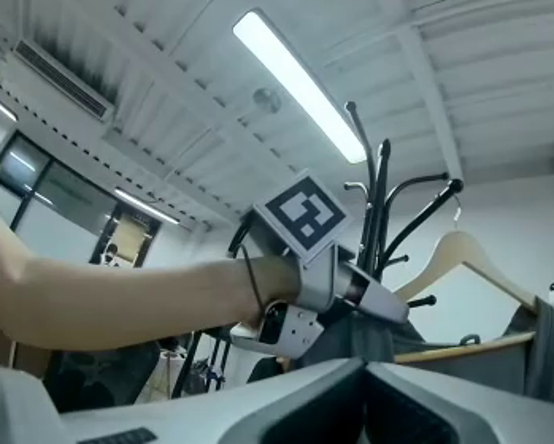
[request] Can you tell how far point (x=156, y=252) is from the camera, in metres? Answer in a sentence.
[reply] The z-distance from the camera to point (x=156, y=252) is 4.695 metres.
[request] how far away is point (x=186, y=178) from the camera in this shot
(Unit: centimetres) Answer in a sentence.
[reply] Point (x=186, y=178) sits 368.6 centimetres from the camera.
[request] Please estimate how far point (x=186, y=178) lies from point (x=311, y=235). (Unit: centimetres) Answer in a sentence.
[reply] The Euclidean distance from point (x=186, y=178) to point (x=311, y=235) measures 381.6 centimetres.
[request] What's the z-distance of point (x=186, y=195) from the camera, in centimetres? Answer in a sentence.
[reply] The estimated depth of point (x=186, y=195) from the camera is 371.6 centimetres.
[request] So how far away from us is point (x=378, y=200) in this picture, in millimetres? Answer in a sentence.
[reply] Seen from the camera, point (x=378, y=200) lies at a depth of 443 millimetres.
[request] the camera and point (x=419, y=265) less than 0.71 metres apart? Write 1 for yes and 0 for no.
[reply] 0
